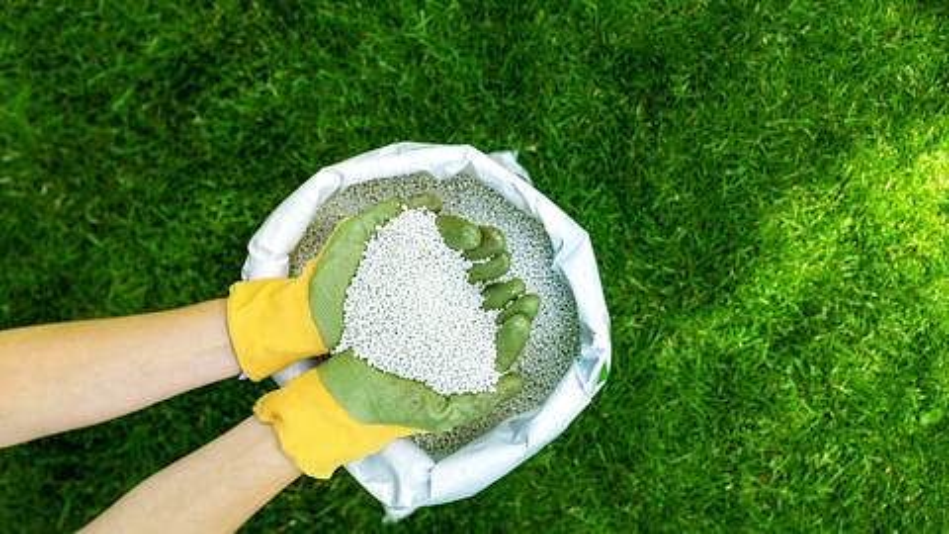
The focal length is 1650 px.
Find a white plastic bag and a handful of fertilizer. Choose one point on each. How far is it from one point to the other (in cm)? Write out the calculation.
White plastic bag: at (517, 432), depth: about 139.2 cm
Handful of fertilizer: at (437, 303), depth: about 137.4 cm
Difference in the image plane: about 12.7 cm
Depth difference = 139.2 - 137.4 = 1.8 cm
Distance = sqrt(difference in the image plane^2 + depth difference^2) = sqrt(12.7^2 + 1.8^2) = 12.8 cm
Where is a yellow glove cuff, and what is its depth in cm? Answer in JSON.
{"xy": [319, 426], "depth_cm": 131.3}
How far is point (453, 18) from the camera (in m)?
1.57
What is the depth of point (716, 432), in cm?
157.8
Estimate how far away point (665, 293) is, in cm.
157.7
